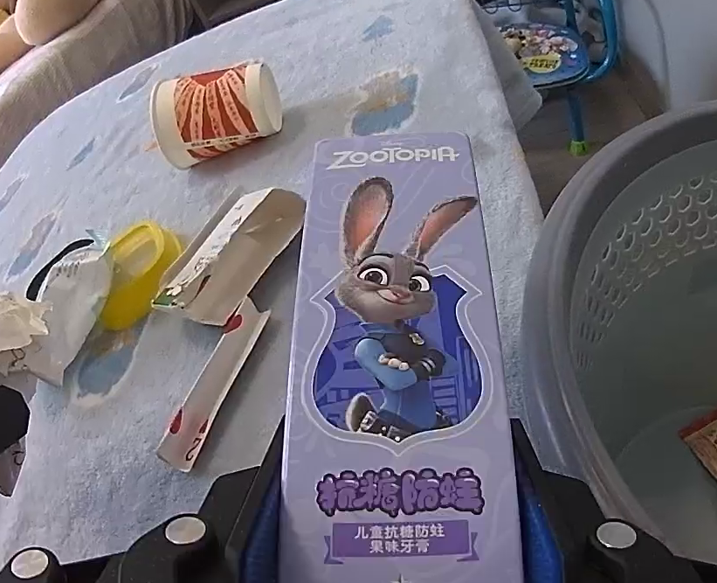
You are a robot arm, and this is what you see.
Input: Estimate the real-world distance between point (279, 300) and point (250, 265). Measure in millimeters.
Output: 23 mm.
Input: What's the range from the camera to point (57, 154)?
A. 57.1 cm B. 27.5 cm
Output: A. 57.1 cm
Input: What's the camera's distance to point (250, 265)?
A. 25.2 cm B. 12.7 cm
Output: A. 25.2 cm
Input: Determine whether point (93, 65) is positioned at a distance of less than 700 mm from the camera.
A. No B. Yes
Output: A. No
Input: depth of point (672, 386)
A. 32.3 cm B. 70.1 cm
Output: A. 32.3 cm
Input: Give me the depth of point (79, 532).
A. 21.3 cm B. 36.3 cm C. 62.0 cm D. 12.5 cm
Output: A. 21.3 cm
